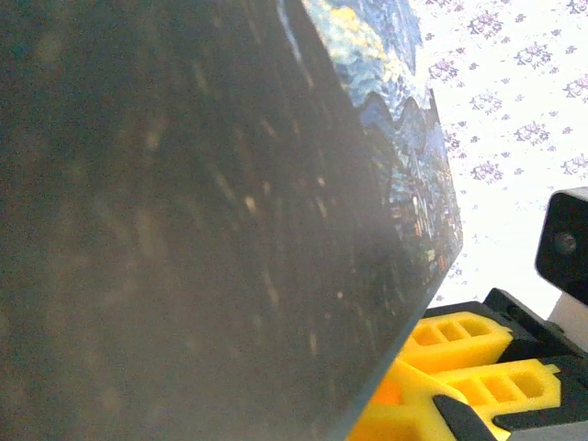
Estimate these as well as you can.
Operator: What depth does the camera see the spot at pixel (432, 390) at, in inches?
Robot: That's 2.5 in.
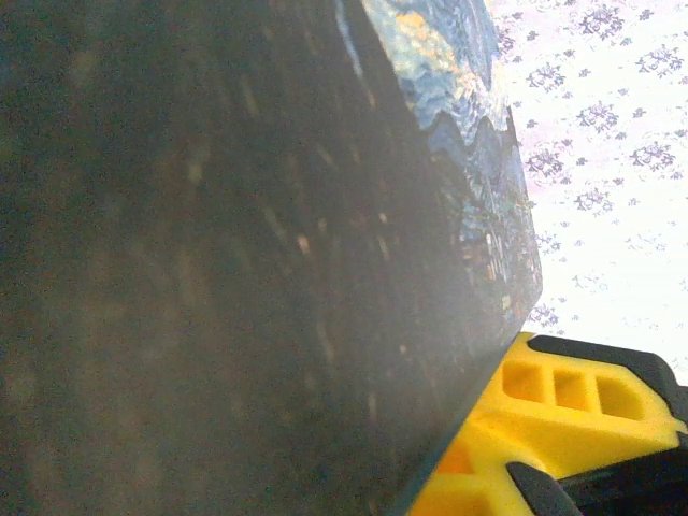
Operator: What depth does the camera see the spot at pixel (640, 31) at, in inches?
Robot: That's 20.7 in.
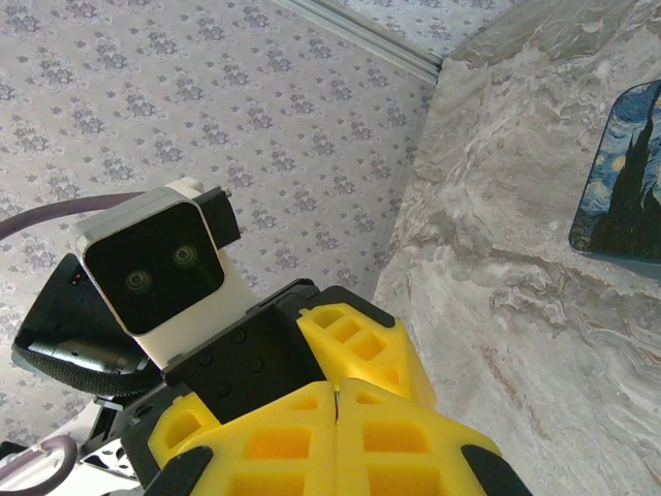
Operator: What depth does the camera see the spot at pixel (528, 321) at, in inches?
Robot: That's 16.1 in.
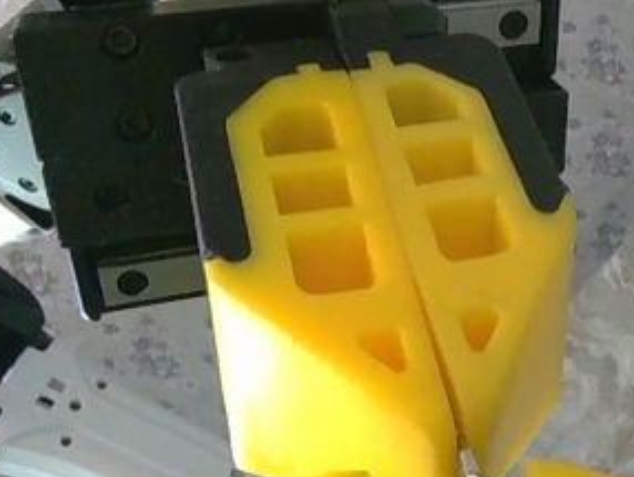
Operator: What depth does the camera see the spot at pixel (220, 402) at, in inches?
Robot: That's 32.2 in.
